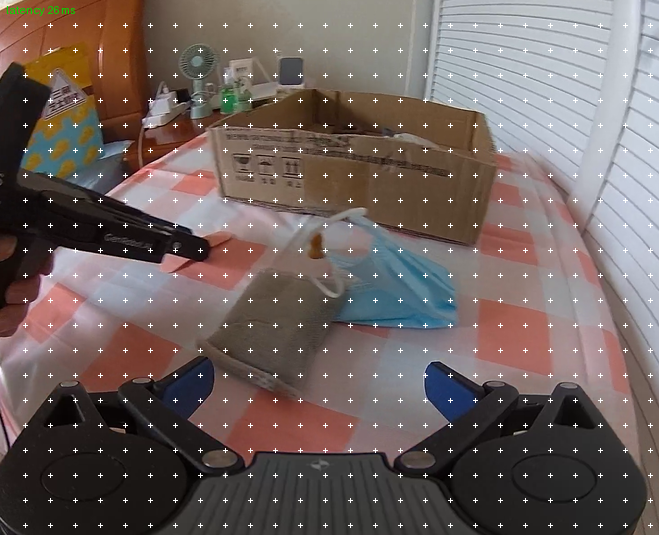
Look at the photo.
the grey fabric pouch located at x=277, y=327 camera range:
7.3 inches
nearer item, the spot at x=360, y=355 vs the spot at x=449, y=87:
the spot at x=360, y=355
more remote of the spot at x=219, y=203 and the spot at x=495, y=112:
the spot at x=495, y=112
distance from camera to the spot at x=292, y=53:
34.9 inches
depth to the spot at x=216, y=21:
30.8 inches
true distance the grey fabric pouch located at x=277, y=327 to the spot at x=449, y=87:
35.3 inches
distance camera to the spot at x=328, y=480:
2.0 inches
